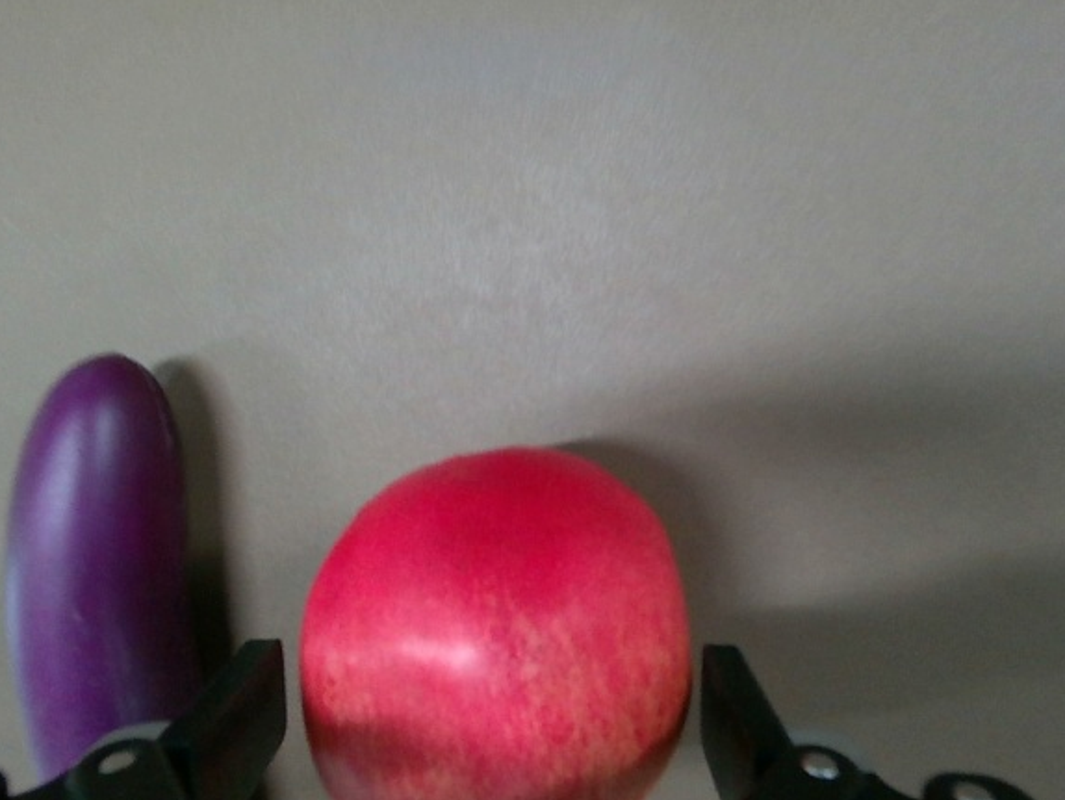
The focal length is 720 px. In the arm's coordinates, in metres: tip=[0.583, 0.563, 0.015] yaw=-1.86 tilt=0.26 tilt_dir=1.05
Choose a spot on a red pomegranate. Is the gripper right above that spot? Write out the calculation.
Red pomegranate: at (498, 639)
Going straight down, the gripper lands at: (499, 661)
Error right in the image: about 0.017 m
Error up in the image: about 0.027 m
Image right, in the arm's axes = (cos(yaw), sin(yaw)) = (cos(-1.86), sin(-1.86)) = (-0.285, -0.958)
Image up, in the arm's axes = (-sin(yaw), cos(yaw)) = (0.958, -0.285)
Move = error right * image right + error up * image up = 0.017 * (-0.285, -0.958) + 0.027 * (0.958, -0.285) = (0.021, -0.024) m
Goal = tip + move = (0.583, 0.563) + (0.021, -0.024) = (0.604, 0.539) m
Length of the move = sqrt(0.021^2 + (-0.024)^2) = 0.032 m
Lined up (within 0.02 m)? 0.032 >= 0.02, so no
